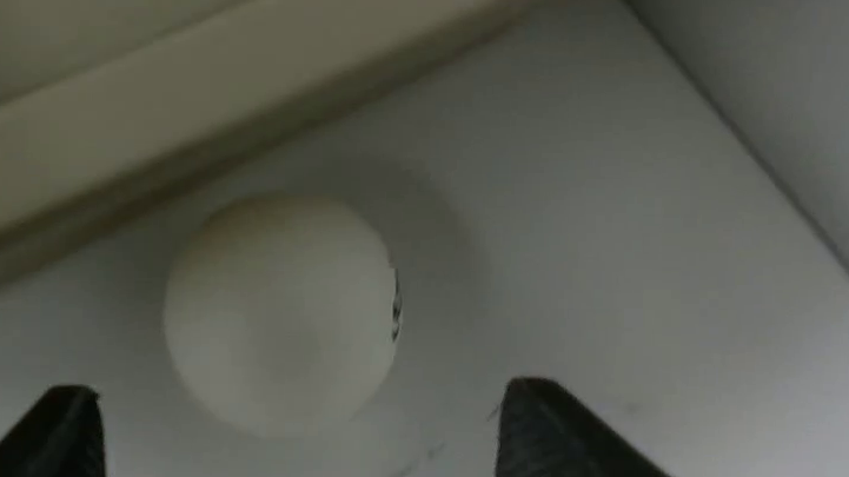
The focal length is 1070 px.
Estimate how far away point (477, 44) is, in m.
0.24
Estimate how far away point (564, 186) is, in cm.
22.7
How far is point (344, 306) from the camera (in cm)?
17.2
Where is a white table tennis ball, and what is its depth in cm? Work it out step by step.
Location: (280, 300)
Edges: (282, 196), (282, 435)
Apparent size = 435 - 196 = 239 px
Physical size ~ 3.9 cm
Depth = focal length * physical size / apparent size = 1070 * 3.9 / 239 = 17.5 cm
